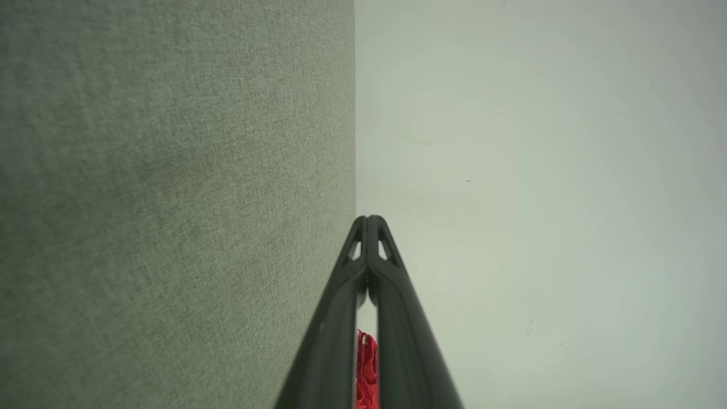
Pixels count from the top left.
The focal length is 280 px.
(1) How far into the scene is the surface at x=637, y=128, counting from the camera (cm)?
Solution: Maybe 34.6 cm.
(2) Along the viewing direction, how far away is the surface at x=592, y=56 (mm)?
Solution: Roughly 333 mm from the viewpoint.
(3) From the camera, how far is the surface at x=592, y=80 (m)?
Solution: About 0.338 m from the camera.
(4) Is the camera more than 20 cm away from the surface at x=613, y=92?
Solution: yep
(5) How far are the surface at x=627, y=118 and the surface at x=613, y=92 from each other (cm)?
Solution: That's roughly 3.9 cm.
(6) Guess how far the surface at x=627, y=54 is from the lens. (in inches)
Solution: It's roughly 13.0 in from the lens.
